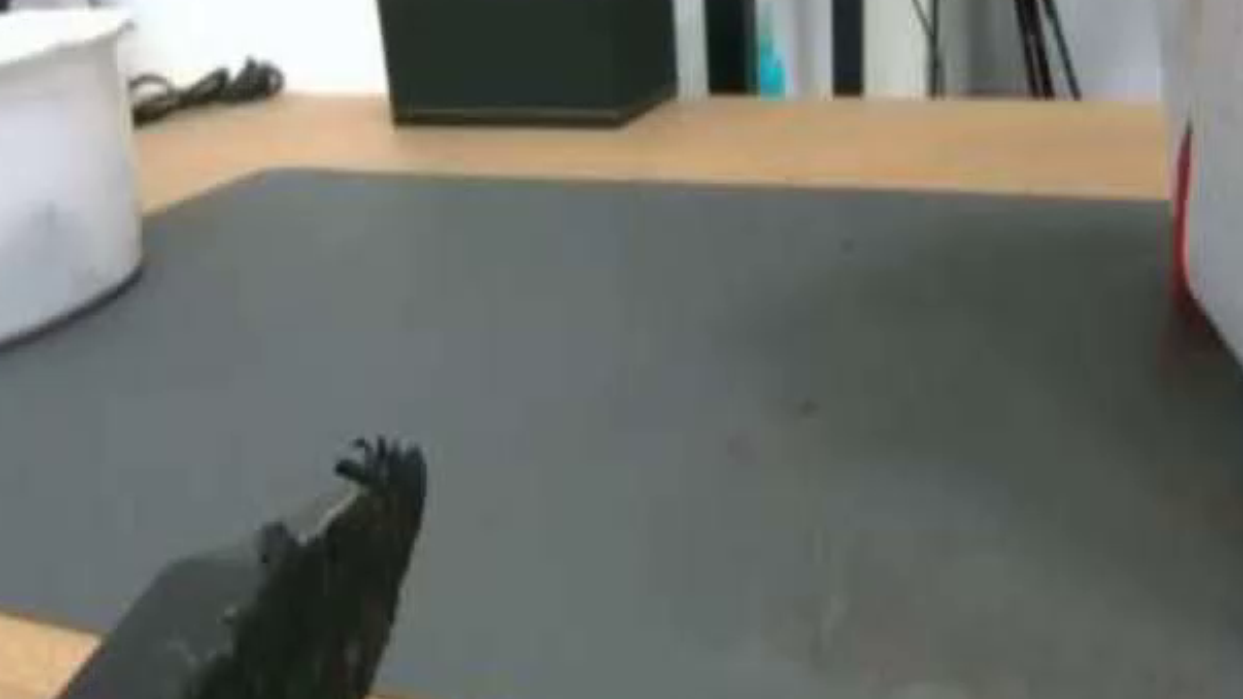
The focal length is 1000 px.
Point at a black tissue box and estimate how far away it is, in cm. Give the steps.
Pixel: (495, 34)
Edge pixels: (383, 47), (673, 29)
Size in pixels = √((673 − 383)² + (47 − 29)²) = 291 px
Real size ≈ 22.8 cm
Depth = focal length × real size / size in pixels = 1000 × 22.8 / 291 = 78.4 cm
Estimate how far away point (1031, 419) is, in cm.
34.2
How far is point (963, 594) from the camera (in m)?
0.270
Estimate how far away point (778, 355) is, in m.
0.398
